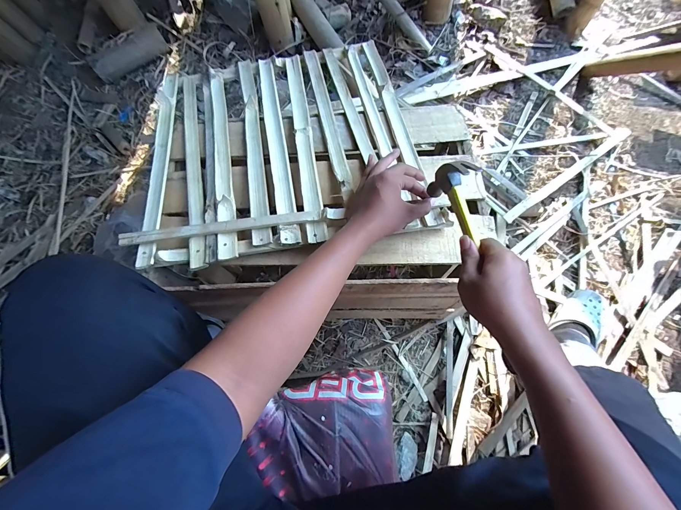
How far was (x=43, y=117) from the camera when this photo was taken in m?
1.004

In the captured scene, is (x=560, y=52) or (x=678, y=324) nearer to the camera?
(x=678, y=324)

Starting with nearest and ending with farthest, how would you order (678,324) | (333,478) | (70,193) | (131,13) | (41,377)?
(41,377) < (333,478) < (678,324) < (70,193) < (131,13)

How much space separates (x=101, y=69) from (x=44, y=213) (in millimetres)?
514

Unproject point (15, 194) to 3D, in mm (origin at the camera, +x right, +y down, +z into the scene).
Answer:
(-1015, -191, 915)

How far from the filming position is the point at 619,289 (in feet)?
2.542

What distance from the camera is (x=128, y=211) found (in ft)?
2.453

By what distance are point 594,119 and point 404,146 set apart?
83.6 centimetres

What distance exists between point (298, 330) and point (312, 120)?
43.9cm

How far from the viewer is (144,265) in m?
0.457

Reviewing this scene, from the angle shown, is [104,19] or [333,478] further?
[104,19]

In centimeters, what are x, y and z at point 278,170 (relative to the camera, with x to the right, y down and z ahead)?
(-11.2, -15.3, 52.9)

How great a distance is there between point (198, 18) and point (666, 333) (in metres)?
1.791

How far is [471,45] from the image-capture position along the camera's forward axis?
101.2 centimetres

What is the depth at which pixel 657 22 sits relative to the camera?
3.479 feet

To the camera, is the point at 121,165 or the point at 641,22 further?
the point at 641,22

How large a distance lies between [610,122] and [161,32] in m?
1.524

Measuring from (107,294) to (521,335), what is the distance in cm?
43.6

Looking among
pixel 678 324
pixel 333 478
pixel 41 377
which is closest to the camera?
pixel 41 377

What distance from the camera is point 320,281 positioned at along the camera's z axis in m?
0.357

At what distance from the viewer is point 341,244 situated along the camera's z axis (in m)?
0.380

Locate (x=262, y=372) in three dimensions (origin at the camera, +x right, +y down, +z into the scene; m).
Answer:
(-0.078, 0.118, 0.295)

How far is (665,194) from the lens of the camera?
0.851 metres
